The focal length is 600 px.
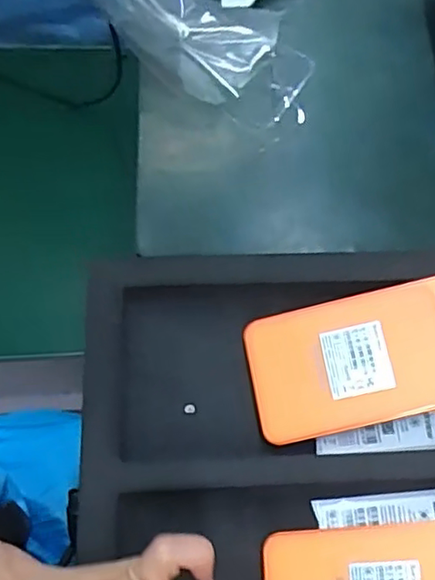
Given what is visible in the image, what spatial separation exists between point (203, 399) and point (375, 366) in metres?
0.101

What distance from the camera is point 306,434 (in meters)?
0.319

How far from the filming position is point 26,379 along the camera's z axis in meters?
0.659

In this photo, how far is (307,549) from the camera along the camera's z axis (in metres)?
0.293

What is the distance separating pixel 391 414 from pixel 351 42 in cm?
29.6

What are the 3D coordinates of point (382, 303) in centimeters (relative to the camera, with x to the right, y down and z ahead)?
(9.6, 0.8, 34.1)

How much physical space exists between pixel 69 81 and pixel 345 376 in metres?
0.552

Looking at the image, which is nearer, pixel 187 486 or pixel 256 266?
pixel 187 486

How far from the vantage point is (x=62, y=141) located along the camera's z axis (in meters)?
0.763

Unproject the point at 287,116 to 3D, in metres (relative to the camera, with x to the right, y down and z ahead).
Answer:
(0.052, -0.121, 0.443)

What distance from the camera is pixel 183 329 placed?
1.168 feet

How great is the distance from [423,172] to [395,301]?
13.6cm

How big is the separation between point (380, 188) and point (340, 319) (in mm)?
140

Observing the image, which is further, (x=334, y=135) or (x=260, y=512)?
(x=334, y=135)

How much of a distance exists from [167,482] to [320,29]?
1.163ft

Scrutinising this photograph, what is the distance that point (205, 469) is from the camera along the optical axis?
0.311 meters

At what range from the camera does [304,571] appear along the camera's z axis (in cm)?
28.9

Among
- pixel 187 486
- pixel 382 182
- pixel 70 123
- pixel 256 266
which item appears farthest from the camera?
pixel 70 123

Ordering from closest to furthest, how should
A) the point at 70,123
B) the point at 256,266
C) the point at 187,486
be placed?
the point at 187,486 < the point at 256,266 < the point at 70,123

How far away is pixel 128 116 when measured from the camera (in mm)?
711

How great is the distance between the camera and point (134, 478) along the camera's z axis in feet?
1.018

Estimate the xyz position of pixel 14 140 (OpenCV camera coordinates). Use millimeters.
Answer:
(-235, -171, 774)

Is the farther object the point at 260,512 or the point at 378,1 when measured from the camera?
the point at 378,1
